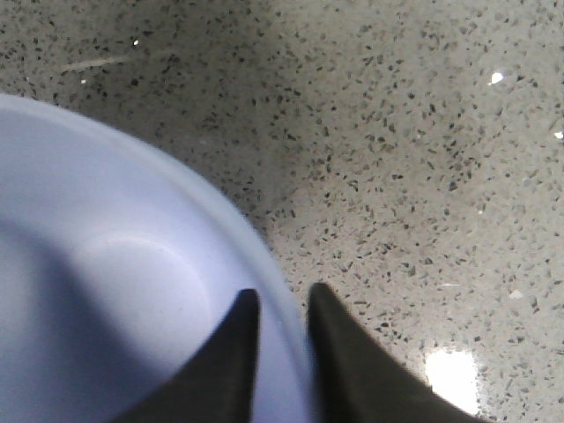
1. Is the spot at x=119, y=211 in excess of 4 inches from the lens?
yes
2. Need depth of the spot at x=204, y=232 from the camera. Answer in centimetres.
15.6 centimetres
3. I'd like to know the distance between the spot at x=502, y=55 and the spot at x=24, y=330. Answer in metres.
0.204 metres
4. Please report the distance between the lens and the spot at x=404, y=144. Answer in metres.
0.157 metres
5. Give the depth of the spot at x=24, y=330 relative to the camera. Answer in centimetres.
16.9 centimetres
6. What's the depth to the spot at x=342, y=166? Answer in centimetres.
15.9 centimetres
